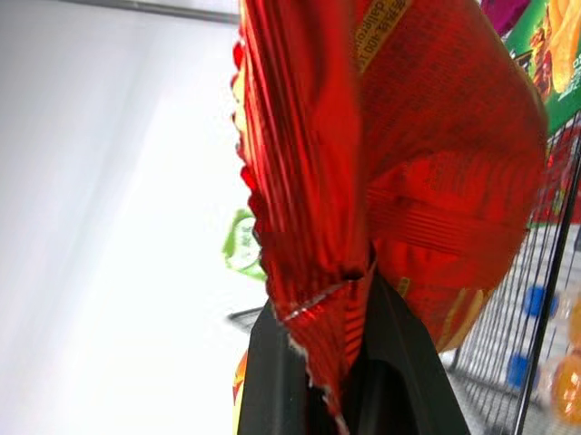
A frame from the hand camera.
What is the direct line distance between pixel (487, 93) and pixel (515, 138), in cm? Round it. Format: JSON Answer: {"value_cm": 2}
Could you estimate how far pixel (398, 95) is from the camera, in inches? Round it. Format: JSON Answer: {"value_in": 3}
